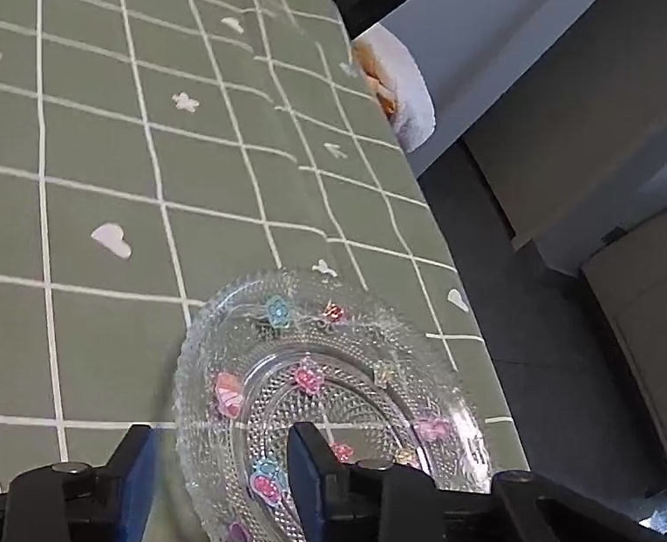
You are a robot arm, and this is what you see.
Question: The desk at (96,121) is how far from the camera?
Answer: 255 mm.

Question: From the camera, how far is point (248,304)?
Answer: 243 mm.

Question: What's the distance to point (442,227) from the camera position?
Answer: 2197 mm.

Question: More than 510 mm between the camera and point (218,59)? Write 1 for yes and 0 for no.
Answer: 0

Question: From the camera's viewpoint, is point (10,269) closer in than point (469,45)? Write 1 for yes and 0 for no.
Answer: 1

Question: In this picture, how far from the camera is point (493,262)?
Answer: 2304 mm.

